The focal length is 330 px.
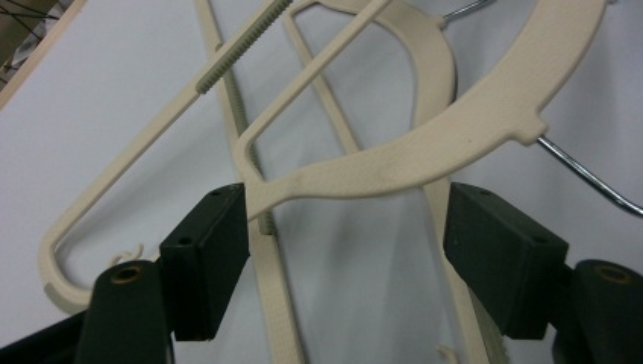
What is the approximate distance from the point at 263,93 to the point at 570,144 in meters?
0.154

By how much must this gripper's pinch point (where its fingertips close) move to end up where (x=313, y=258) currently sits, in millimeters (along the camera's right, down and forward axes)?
(-13, 25, 25)

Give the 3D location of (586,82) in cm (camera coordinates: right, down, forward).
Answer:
(11.0, -4.2, 13.6)

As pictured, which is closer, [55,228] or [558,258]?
[558,258]

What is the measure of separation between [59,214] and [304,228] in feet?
0.555

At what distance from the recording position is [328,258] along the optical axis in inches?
5.39

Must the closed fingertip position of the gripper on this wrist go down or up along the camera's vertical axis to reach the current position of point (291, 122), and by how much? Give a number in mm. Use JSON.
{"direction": "up", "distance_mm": 40}

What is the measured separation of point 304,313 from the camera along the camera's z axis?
5.13 inches

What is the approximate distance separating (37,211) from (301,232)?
0.192 metres

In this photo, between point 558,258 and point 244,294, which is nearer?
point 558,258

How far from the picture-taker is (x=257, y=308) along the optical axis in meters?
0.137

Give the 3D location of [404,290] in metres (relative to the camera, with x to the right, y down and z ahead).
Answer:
(0.031, 0.040, 0.122)

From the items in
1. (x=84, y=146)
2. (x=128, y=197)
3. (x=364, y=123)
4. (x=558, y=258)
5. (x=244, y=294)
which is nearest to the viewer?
(x=558, y=258)

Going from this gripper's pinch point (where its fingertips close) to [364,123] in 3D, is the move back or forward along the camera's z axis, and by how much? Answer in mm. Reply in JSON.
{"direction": "forward", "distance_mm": 49}

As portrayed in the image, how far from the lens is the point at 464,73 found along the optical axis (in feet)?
0.515

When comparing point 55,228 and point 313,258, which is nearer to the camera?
point 313,258

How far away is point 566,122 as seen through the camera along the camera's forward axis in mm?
131

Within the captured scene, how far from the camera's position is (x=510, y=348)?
0.285ft

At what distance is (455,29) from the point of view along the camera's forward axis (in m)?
0.171

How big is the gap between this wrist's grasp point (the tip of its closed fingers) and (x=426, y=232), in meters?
0.037

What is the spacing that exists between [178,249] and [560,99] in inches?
6.06

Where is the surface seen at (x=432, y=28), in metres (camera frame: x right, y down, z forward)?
(0.059, -0.082, 0.173)

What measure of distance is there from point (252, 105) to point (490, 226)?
0.152m

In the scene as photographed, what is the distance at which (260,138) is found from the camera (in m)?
0.180

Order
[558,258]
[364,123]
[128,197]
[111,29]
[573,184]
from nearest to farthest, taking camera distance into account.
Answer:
[558,258]
[573,184]
[364,123]
[128,197]
[111,29]

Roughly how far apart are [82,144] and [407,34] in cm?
23.1

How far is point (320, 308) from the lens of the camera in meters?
0.129
